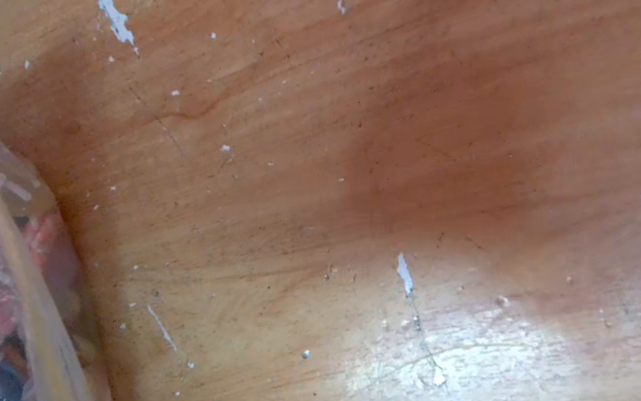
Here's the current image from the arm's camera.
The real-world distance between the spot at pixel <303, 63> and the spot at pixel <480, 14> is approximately 57 mm.
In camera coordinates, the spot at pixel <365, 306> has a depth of 157 mm.
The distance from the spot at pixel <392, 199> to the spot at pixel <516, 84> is 49 mm.
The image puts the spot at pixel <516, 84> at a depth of 126 mm.
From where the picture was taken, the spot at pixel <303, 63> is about 150 mm away.
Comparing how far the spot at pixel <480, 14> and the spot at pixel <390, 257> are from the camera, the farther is the spot at pixel <390, 257>.
